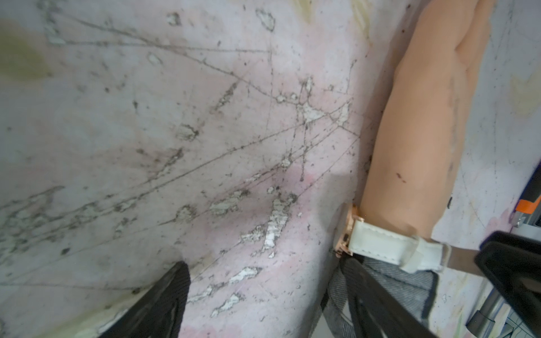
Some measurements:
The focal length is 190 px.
The white strap is roughly 0.7 inches across.
From where the picture was taken, the white strap is about 4.3 inches away.
From one end to the other, the white strap is roughly 2.4 inches.
